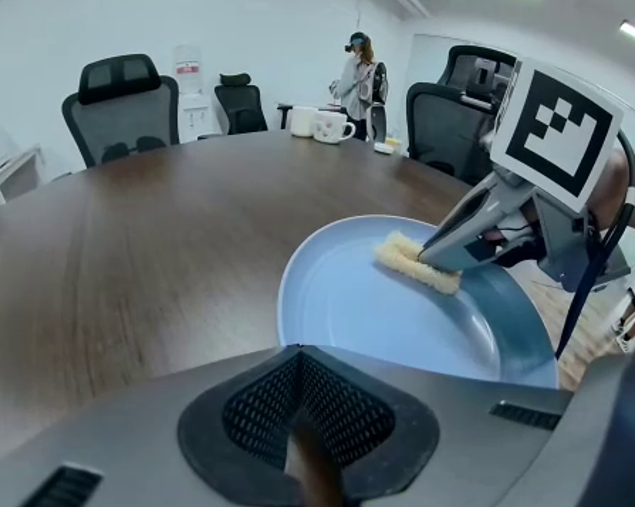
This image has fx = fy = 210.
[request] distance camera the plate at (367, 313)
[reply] About 18.3 cm
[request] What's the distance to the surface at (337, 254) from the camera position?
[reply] About 22.2 cm
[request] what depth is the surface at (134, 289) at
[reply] About 16.2 cm
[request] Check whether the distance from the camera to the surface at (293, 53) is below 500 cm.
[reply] Yes
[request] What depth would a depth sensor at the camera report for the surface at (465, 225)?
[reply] About 15.7 cm
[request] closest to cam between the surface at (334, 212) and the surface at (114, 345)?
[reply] The surface at (114, 345)
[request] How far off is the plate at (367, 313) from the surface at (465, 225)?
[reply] About 10.9 cm
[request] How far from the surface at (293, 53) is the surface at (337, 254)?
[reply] About 337.6 cm
